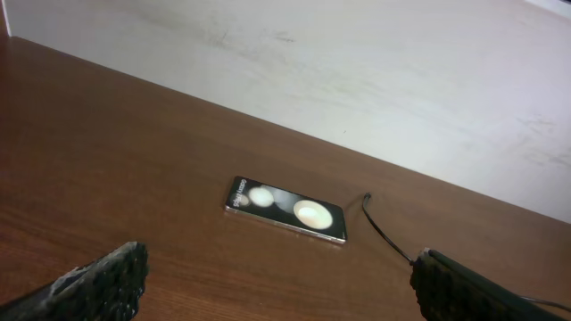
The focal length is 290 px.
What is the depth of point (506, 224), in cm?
59.1
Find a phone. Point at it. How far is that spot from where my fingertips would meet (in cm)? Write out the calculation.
Where the fingertips would meet: at (283, 263), depth ≈ 9.5 cm
Phone: at (296, 212), depth ≈ 39.2 cm
Ahead = object depth − fingertip depth = 39.2 − 9.5 = 29.7 cm
Right of the fingertips ≈ 1.5 cm
Down from the fingertips ≈ 3.6 cm
Straight-line distance = √(ahead² + right² + down²) = √(29.7² + 1.5² + 3.6²) = 30.0 cm
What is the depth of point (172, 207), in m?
0.335
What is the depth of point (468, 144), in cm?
62.8
